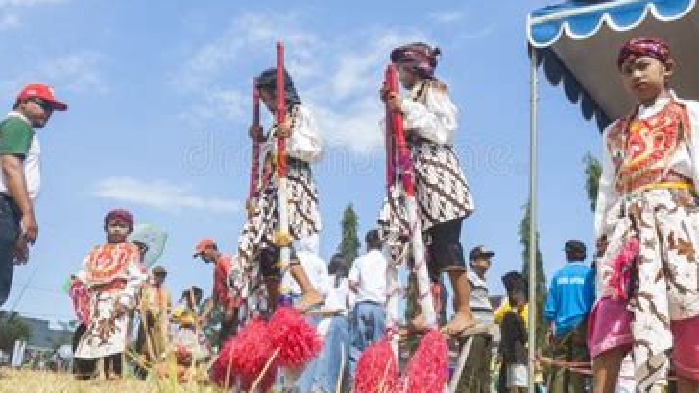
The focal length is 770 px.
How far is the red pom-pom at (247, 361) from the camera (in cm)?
344.4
